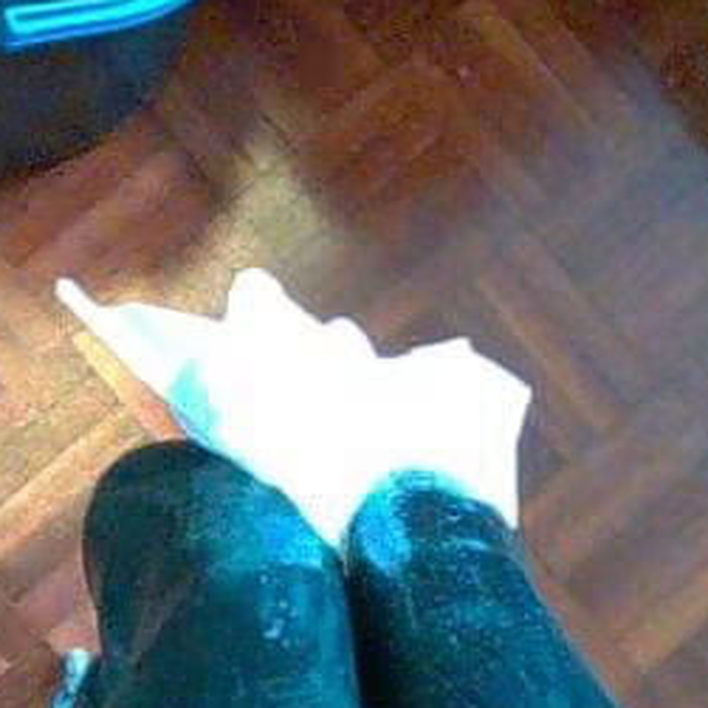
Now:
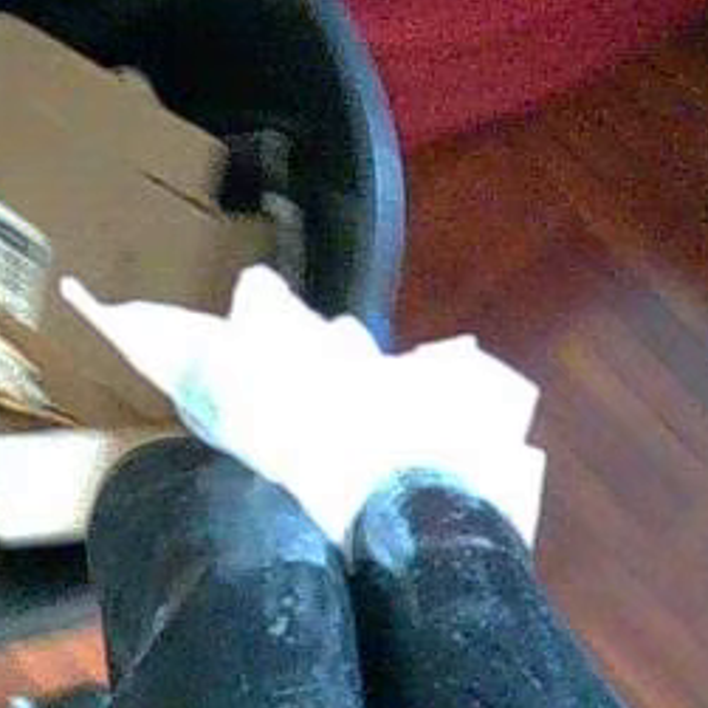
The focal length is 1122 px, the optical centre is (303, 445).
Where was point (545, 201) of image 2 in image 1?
out of view
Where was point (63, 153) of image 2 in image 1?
out of view
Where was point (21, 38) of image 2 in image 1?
out of view
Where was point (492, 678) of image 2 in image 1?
on the gripper
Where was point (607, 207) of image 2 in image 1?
out of view
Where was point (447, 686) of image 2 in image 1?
on the gripper
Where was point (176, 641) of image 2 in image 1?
on the gripper
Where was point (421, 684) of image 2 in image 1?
on the gripper
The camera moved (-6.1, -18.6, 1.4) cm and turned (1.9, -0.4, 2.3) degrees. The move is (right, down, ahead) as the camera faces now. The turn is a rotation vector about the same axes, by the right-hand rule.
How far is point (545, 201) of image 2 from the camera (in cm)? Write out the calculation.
Same point in image 1: out of view, so can't triangulate
Depth ≈ 66.2 cm
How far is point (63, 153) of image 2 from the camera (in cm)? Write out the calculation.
Same point in image 1: out of view, so can't triangulate
Depth ≈ 44.7 cm
